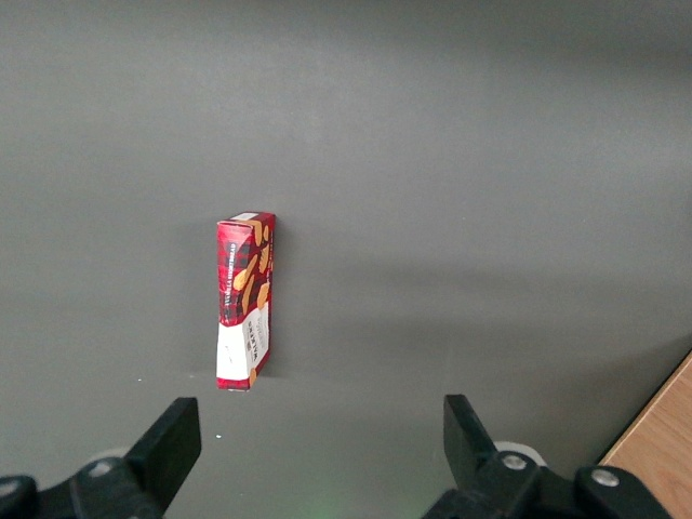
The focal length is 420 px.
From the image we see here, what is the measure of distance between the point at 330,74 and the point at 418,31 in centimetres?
11.1

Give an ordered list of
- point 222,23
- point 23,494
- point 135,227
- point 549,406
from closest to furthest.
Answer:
point 23,494
point 222,23
point 135,227
point 549,406

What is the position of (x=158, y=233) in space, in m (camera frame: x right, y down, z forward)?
(-0.245, -0.041, 0.537)

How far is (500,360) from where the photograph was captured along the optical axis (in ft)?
1.914

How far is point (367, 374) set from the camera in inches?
23.22

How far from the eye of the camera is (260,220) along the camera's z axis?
483 millimetres

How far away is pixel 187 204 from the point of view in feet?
1.730

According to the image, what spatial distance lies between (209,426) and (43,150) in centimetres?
44.1

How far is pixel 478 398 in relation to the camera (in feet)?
2.069

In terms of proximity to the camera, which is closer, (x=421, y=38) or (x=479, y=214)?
(x=421, y=38)

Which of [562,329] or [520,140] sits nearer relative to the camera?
[520,140]

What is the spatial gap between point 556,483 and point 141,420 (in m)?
0.679

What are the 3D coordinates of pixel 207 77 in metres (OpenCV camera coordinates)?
(-0.167, -0.221, 0.492)

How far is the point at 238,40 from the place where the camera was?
1.578 feet

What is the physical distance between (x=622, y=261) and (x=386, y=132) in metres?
0.350

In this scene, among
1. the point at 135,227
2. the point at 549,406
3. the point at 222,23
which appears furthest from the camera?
the point at 549,406

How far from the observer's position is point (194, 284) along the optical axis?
0.552 metres

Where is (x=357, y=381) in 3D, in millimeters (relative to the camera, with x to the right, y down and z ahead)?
(12, 164, 592)

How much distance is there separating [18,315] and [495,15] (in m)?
0.714

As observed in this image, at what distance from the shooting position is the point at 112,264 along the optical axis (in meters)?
0.547

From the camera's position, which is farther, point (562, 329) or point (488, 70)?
point (562, 329)

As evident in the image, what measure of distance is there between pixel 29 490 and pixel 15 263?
1.939 feet

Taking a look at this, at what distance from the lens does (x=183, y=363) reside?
58.4cm
